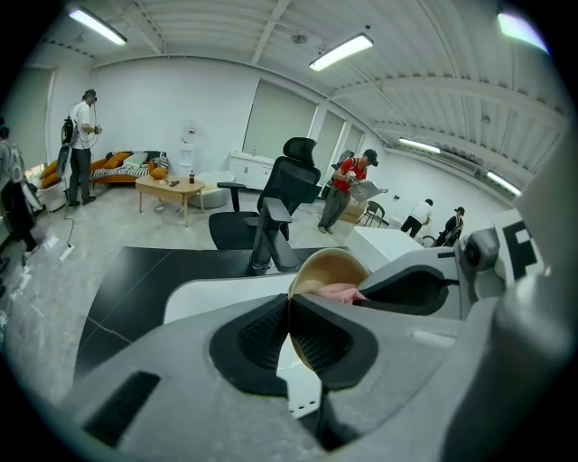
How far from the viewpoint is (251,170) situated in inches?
102.22

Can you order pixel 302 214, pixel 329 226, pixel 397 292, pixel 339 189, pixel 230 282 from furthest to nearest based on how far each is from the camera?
pixel 302 214
pixel 329 226
pixel 339 189
pixel 230 282
pixel 397 292

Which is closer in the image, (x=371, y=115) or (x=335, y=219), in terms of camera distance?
(x=335, y=219)

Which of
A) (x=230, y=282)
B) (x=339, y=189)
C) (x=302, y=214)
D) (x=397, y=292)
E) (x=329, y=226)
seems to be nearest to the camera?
(x=397, y=292)

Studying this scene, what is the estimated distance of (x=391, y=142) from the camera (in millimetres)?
3765

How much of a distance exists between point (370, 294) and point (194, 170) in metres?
3.363

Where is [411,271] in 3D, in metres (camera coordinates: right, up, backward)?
(0.112, -0.041, -0.097)

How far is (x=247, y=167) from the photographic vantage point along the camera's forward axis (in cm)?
253.7

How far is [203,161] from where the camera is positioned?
2433 millimetres

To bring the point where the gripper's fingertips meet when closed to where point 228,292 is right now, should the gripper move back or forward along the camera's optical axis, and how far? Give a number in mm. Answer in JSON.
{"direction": "forward", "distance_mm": 164}

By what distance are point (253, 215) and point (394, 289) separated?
1.224 metres

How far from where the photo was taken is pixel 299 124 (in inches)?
115.14

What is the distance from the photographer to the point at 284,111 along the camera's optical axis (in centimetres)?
262.6

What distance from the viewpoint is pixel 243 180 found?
2.633m

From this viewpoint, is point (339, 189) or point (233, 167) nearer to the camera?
point (339, 189)

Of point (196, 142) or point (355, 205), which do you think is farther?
point (355, 205)

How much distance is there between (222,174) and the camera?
212.0 centimetres

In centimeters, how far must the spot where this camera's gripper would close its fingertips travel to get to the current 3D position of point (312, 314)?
3.4

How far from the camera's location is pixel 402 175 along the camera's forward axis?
372.1 cm

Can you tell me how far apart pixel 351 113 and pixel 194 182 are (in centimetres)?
411.9

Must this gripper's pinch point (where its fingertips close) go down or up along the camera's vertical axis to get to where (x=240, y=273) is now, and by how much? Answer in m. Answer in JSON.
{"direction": "down", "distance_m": 0.062}

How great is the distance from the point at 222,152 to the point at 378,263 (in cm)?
328.9

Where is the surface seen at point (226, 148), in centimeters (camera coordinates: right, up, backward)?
(-132.8, 167.8, -252.3)

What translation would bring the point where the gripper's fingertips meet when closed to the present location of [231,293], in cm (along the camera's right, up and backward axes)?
(-13.5, -9.6, -16.4)

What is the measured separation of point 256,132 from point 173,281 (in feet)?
11.006

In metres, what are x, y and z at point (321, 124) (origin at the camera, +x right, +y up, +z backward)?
(0.849, 2.709, -3.032)

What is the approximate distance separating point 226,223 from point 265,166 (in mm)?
2064
